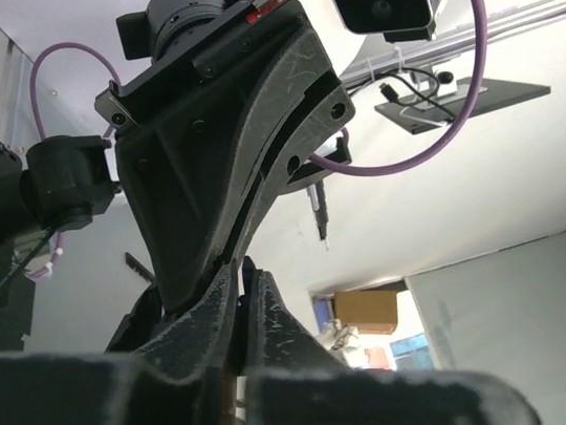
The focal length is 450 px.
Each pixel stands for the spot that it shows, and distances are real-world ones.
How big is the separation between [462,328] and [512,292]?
346 mm

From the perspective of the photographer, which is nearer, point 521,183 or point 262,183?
point 262,183

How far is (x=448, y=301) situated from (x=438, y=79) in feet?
6.745

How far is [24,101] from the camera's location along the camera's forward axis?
2.006ft

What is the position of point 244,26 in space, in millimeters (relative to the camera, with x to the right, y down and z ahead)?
(-16, -76, 186)

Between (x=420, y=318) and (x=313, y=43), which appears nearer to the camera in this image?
(x=313, y=43)

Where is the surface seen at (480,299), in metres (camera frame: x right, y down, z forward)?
(1.110, 0.491, 2.559)

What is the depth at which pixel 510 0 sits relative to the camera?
896 mm

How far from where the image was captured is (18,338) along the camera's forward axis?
46.1cm

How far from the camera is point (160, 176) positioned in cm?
18.9

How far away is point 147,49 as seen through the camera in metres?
0.270

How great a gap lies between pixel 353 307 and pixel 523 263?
39.27 inches

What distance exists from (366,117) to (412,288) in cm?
169.7

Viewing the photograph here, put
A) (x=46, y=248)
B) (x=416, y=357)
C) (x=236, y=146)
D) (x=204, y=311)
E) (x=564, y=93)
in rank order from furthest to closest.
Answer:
1. (x=416, y=357)
2. (x=564, y=93)
3. (x=46, y=248)
4. (x=236, y=146)
5. (x=204, y=311)

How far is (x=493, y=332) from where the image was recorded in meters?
2.487

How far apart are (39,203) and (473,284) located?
257.4cm

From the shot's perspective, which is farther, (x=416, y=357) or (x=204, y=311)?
(x=416, y=357)

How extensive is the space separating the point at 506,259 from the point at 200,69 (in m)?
2.777

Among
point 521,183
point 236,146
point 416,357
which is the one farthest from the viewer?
point 416,357

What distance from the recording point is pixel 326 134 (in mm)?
211

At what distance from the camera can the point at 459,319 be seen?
2546 millimetres

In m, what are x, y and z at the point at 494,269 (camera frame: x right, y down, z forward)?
(1.205, 0.325, 2.605)

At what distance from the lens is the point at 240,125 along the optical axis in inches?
6.90
